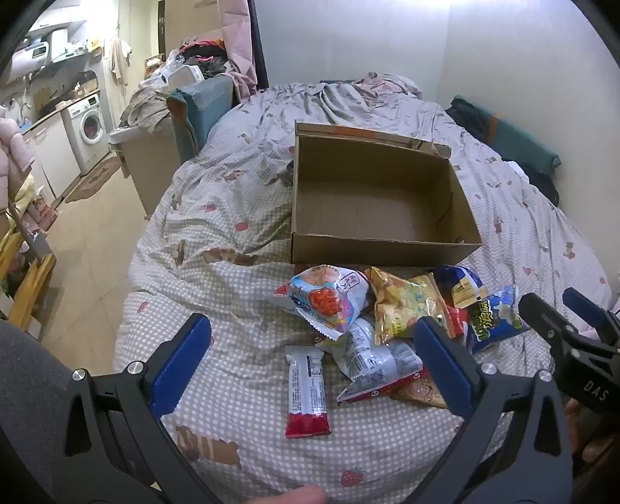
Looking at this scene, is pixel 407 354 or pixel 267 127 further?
pixel 267 127

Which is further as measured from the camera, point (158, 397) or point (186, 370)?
point (186, 370)

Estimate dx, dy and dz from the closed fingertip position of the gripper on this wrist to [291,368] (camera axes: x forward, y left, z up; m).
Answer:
(0.108, 0.021, -0.097)

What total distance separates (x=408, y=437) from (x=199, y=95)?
74.3cm

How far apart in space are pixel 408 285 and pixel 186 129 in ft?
1.89

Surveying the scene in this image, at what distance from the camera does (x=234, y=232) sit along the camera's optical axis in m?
0.38

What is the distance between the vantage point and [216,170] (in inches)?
19.82

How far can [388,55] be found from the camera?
49.70 inches

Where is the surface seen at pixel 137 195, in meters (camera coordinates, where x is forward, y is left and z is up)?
(1.286, 1.188, 0.359)

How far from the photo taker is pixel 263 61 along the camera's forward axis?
1008 millimetres

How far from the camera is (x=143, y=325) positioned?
0.22 meters

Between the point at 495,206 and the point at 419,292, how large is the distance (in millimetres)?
462

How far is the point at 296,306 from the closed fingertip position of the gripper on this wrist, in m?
0.12

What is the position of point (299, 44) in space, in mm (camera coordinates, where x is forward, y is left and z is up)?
(1186, 83, 1397)

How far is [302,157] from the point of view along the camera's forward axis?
386 mm

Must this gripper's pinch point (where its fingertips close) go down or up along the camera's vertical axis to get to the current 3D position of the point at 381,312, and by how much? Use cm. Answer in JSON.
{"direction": "down", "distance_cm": 3.0}

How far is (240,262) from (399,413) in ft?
0.93

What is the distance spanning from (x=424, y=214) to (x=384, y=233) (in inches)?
4.32

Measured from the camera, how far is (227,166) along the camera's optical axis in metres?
0.52

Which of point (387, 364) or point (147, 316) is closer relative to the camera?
point (387, 364)

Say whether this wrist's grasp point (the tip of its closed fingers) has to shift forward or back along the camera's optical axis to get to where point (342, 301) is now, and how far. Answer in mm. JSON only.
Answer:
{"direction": "forward", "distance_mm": 93}

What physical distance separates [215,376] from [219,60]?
3.767ft

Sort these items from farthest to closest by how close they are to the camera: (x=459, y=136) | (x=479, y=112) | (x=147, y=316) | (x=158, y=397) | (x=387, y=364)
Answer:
(x=479, y=112)
(x=459, y=136)
(x=147, y=316)
(x=387, y=364)
(x=158, y=397)

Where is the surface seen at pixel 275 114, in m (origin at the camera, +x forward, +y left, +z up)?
(0.827, 0.142, 0.524)

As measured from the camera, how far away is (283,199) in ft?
1.41

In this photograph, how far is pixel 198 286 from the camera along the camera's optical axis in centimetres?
30.3

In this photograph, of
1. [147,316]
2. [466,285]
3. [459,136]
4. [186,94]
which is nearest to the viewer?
[147,316]
